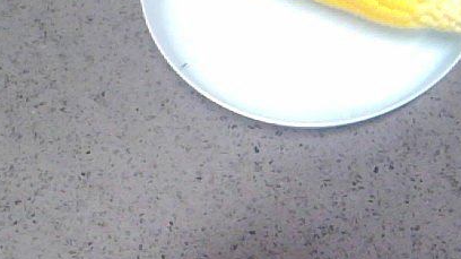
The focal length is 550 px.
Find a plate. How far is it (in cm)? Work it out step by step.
Location: (279, 57)
Opposite edges: (143, 9), (419, 94)
Size in pixels = √((419 - 143)² + (94 - 9)²) = 289 px
Physical size ≈ 15.0 cm
Depth = focal length · physical size / size in pixels = 550 · 15.0 / 289 = 28.5 cm
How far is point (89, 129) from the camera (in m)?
0.297
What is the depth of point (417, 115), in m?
0.288
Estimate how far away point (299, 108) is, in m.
0.286
